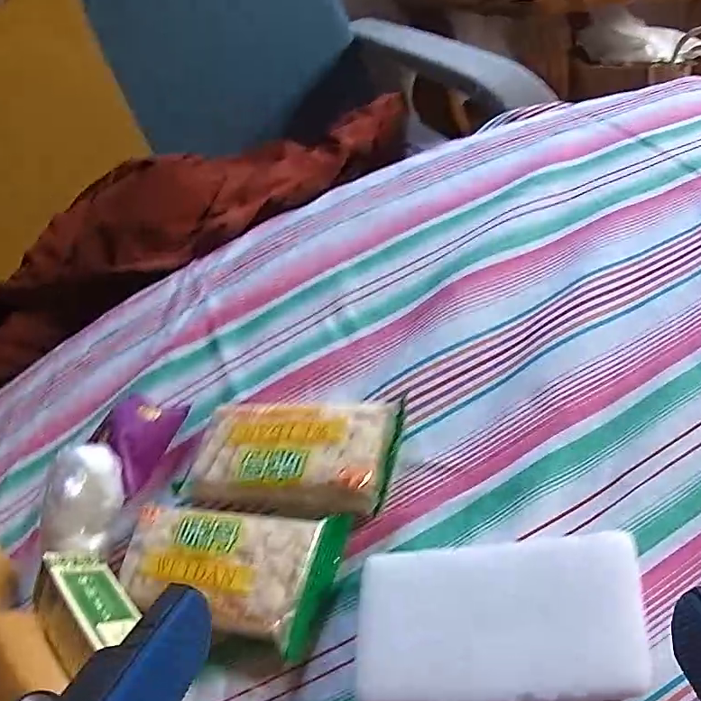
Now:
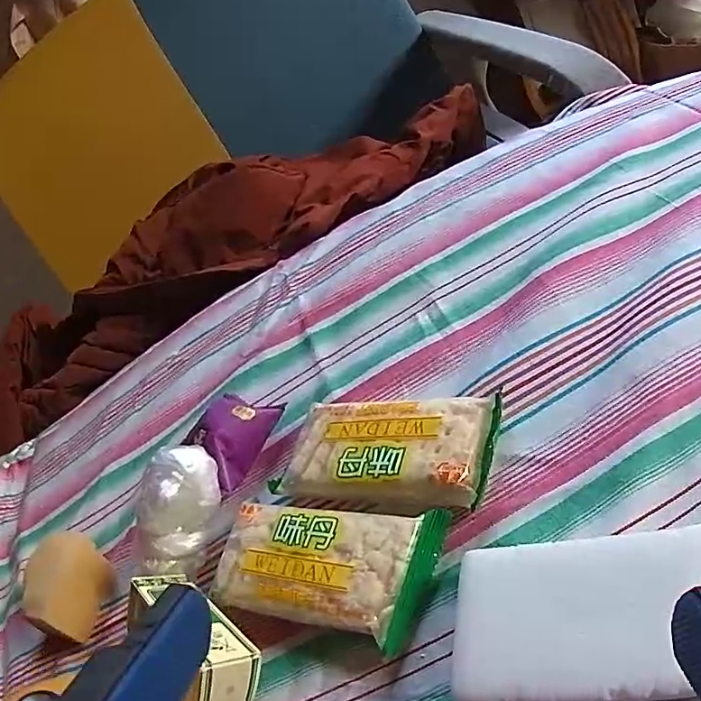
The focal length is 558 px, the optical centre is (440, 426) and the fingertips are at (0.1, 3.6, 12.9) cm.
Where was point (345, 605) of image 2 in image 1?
[246, 610]
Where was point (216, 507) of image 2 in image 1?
[118, 508]
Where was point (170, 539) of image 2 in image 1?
[74, 541]
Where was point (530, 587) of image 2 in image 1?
[435, 593]
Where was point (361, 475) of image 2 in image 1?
[263, 478]
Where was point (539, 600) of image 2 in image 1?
[442, 605]
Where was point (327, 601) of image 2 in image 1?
[228, 606]
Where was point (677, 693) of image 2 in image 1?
[584, 697]
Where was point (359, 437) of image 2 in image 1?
[262, 440]
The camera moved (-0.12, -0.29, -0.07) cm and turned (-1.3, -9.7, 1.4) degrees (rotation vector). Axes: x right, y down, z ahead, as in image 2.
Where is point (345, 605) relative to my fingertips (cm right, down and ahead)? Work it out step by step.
In image 1: (246, 610)
Lens distortion: too large to triangulate
Depth by eye ~ 20.2 cm
Right of the camera ~ -3.6 cm
Down from the camera ~ 6.8 cm
Offset = (right, down, depth) - fingertips = (-3.6, 6.8, 20.2) - (0.1, 3.6, 12.9) = (-3.7, 3.2, 7.3) cm
Between the fingers? no
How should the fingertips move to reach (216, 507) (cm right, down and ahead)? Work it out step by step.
In image 1: (118, 508)
Lens distortion: too large to triangulate
Depth by eye ~ 24.7 cm
Right of the camera ~ -10.6 cm
Down from the camera ~ 3.8 cm
Offset = (right, down, depth) - fingertips = (-10.6, 3.8, 24.7) - (0.1, 3.6, 12.9) = (-10.7, 0.2, 11.8) cm
Between the fingers? no
